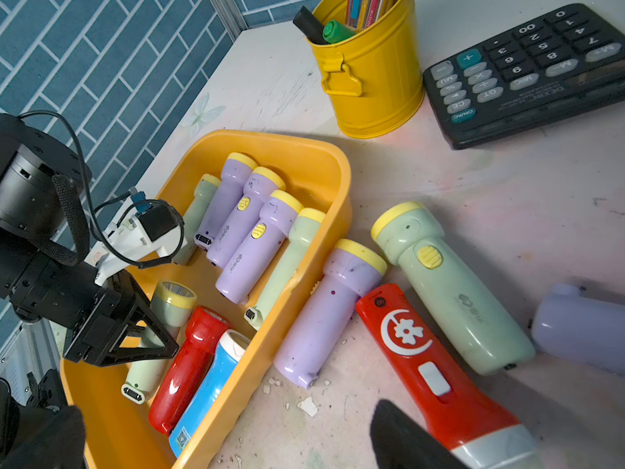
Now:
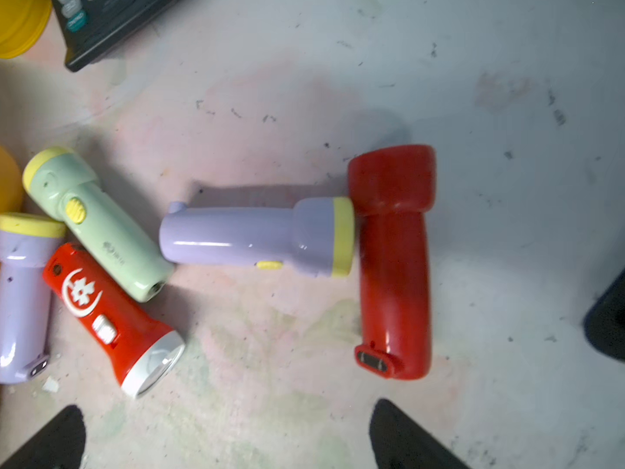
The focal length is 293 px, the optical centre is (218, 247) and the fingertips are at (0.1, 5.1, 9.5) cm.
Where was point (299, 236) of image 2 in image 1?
out of view
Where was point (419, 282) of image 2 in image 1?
out of view
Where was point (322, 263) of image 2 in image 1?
out of view
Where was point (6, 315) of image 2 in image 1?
[316, 320]
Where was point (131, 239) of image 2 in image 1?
[489, 303]
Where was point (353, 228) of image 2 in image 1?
out of view
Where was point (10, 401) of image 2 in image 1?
[260, 399]
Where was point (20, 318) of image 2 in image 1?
[325, 329]
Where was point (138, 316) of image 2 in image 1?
[472, 387]
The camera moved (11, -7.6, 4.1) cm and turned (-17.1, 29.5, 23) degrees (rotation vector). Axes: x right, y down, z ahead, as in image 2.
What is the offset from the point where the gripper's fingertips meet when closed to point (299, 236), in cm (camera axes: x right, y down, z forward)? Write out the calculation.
In image 1: out of view, so can't triangulate
Depth ≈ 17.5 cm
Right of the camera = (x - centre x) * depth / focal length = (299 - 218) * 17.5 / 293 = 4.8 cm
Down from the camera = (y - centre y) * depth / focal length = (236 - 247) * 17.5 / 293 = -0.7 cm
Offset = (right, down, depth) - fingertips = (4.8, -0.7, 17.5) - (0.1, 5.1, 9.5) = (4.7, -5.8, 8.0) cm
Between the fingers? no
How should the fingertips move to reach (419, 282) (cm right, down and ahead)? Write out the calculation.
In image 1: out of view, so can't triangulate
Depth ≈ 16.3 cm
Right of the camera ≈ 11.1 cm
Down from the camera ≈ 1.8 cm
Offset = (right, down, depth) - fingertips = (11.1, 1.8, 16.3) - (0.1, 5.1, 9.5) = (11.0, -3.3, 6.8) cm
Between the fingers? no
